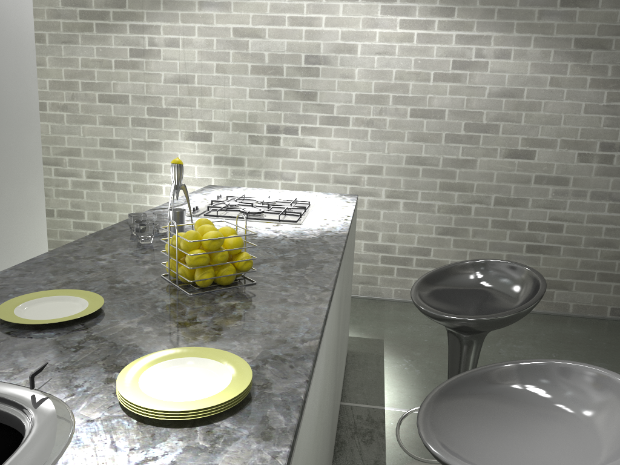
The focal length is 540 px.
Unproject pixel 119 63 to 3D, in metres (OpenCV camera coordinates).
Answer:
(-1.47, -1.31, 4.16)

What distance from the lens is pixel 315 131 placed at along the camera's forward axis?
4080 millimetres

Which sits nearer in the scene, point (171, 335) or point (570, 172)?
point (171, 335)

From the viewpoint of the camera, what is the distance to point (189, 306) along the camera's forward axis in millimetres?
1269

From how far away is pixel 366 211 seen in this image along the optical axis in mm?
4162

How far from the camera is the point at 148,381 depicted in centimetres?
88

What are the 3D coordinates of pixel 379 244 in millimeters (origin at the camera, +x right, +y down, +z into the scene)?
(543, 92, 4206)

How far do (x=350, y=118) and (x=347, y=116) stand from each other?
23 mm

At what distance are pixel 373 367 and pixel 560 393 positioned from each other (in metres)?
1.97

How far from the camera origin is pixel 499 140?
3928 millimetres

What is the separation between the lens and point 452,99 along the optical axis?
3907 millimetres

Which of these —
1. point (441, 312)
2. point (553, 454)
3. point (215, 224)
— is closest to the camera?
point (553, 454)

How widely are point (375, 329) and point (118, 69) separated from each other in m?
2.77

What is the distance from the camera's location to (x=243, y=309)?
4.14ft

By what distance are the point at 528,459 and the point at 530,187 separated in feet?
10.7

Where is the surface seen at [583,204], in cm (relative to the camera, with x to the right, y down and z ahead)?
(201, -21, 395)

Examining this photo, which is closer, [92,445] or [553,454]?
[92,445]

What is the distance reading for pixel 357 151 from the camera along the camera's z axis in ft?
13.4

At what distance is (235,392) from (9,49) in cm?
281

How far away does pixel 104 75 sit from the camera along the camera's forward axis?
4.19 metres

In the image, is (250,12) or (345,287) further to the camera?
(250,12)

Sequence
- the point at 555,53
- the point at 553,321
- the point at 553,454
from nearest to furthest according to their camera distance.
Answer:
1. the point at 553,454
2. the point at 555,53
3. the point at 553,321

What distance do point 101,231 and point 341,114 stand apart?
247 centimetres
